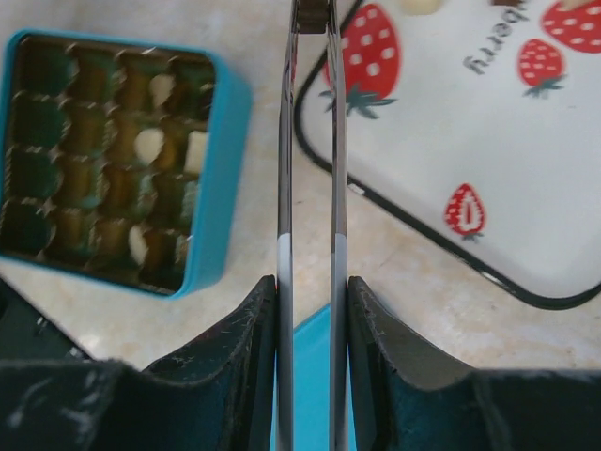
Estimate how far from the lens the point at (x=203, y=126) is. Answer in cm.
~33.0 cm

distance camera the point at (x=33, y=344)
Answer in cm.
~39.7 cm

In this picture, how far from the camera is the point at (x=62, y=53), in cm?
~32.8 cm

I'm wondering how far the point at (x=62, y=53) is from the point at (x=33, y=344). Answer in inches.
~10.5 in

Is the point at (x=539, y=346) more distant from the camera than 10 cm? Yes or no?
yes

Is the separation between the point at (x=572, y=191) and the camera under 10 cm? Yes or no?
no

